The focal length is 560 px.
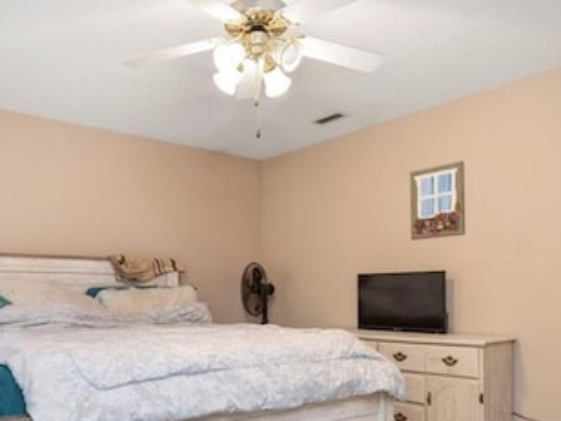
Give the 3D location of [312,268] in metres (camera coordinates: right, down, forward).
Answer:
(0.26, 0.52, 5.00)

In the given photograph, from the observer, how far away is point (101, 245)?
14.2 feet

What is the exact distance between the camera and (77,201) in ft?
13.9

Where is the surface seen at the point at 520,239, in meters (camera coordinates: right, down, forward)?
(1.47, 0.20, 3.78)

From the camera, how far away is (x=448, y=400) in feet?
11.4

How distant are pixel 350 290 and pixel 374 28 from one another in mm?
2272

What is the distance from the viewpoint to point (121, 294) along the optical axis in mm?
3753

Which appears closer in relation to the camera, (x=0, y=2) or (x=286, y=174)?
(x=0, y=2)

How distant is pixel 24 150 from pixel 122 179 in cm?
84

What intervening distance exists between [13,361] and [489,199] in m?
3.16

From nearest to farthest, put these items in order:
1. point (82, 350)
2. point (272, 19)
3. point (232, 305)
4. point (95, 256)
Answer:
point (82, 350), point (272, 19), point (95, 256), point (232, 305)

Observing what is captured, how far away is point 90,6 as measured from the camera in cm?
260

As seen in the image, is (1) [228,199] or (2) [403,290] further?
(1) [228,199]

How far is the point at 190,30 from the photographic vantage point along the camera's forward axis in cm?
287

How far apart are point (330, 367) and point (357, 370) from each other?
18 cm

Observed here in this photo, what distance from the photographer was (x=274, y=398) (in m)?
2.30

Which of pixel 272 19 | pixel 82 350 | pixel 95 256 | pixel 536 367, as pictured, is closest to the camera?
pixel 82 350

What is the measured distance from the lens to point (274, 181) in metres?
5.49

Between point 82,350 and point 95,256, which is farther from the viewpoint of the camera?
point 95,256

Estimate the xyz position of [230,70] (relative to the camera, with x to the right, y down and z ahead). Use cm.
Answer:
(-23, -59, 247)

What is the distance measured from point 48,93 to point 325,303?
9.08 ft

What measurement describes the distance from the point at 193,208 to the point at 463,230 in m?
2.23

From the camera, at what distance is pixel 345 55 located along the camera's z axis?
8.30ft
